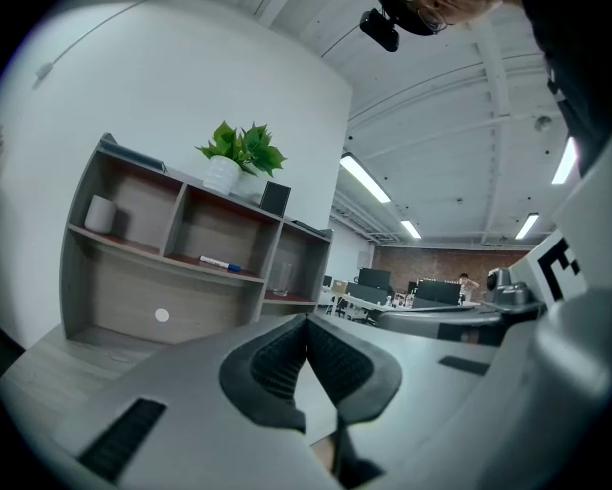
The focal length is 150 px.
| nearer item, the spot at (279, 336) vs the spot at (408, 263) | spot at (279, 336) |
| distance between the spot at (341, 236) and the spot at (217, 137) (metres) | 4.60 |
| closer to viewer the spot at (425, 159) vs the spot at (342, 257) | spot at (425, 159) |
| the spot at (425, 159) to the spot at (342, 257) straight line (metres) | 3.56 |
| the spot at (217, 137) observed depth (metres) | 0.33 |
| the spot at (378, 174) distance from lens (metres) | 2.35 |
